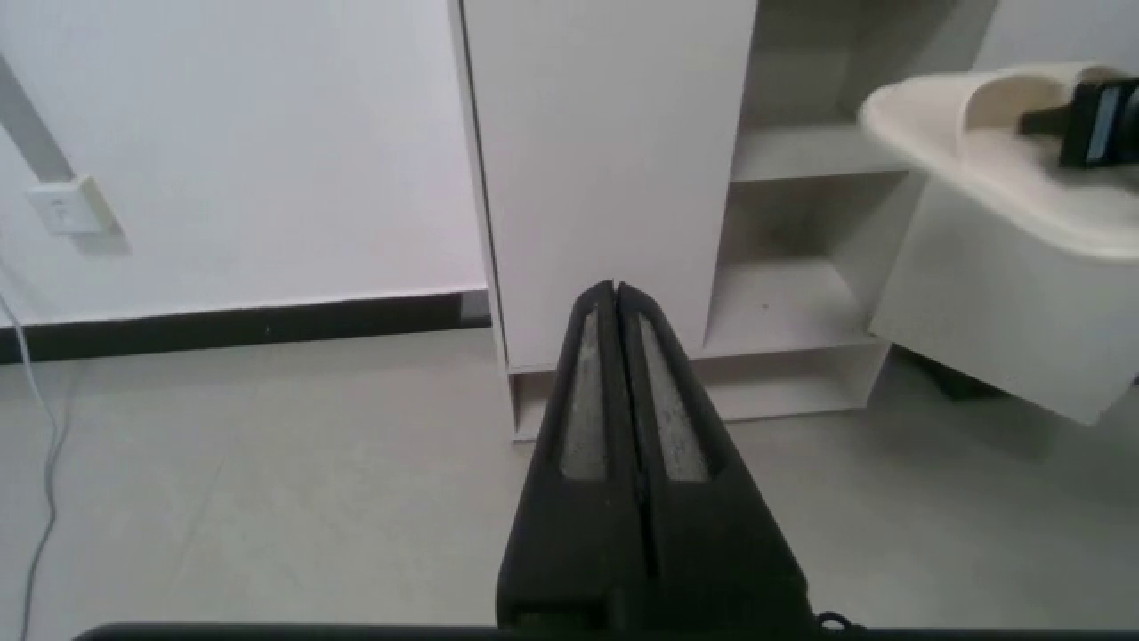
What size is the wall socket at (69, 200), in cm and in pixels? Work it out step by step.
Real span ≈ 6.3 cm
Edge pixels: (66, 183), (76, 233)
Apparent span = √((76 − 66)² + (233 − 183)²) = 51 px
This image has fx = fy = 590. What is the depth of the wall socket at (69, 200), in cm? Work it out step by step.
Distance from the camera = focal length × real span / apparent span = 590 × 6.3 / 51 = 72.9 cm
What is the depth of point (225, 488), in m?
0.69
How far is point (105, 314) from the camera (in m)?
0.81
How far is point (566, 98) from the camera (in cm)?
45.8
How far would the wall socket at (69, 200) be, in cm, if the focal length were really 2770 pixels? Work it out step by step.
Distance from the camera = focal length × real span / apparent span = 2770 × 6.3 / 51 = 342.2 cm
